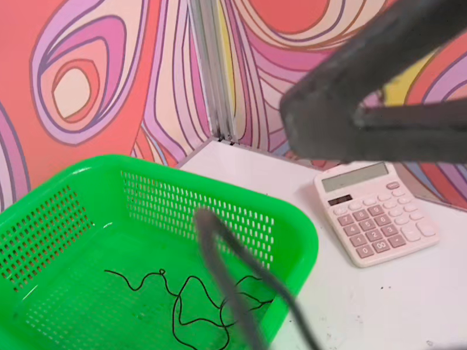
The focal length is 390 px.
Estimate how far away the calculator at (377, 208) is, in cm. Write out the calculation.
Real span ≈ 11.9 cm
Edge pixels: (334, 230), (410, 192)
Span in the image = √((410 - 334)² + (230 - 192)²) = 85 px
Distance from the camera = focal length × real span / span in the image = 390 × 11.9 / 85 = 54.6 cm
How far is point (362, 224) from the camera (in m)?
0.51
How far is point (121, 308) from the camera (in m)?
0.47
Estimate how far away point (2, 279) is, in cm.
47.8
